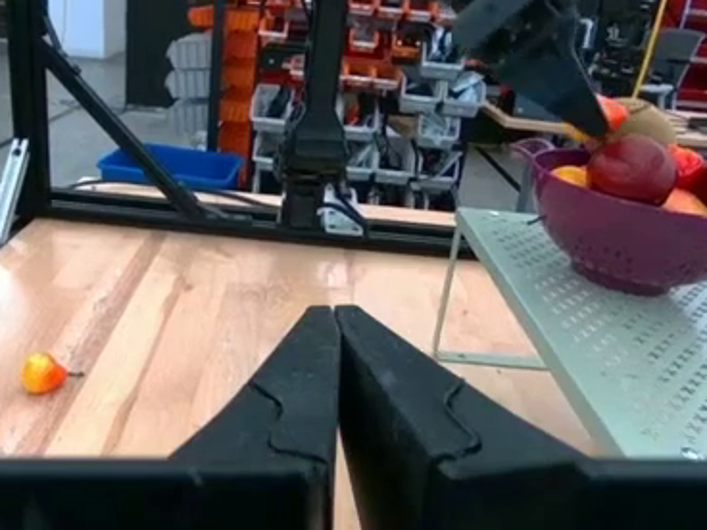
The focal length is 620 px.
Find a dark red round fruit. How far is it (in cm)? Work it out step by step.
Position in the image: (633, 169)
Endpoints: (625, 198), (641, 135)
Apparent size = √((641 − 625)² + (198 − 135)²) = 65 px
Physical size ≈ 4.0 cm
Distance from the camera = focal length × physical size ÷ apparent size = 620 × 4.0 ÷ 65 = 38.2 cm
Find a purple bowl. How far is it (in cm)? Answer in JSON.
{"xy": [644, 248], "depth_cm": 36.9}
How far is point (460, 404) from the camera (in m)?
0.07
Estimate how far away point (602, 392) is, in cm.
30.3
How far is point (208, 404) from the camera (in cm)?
51.0
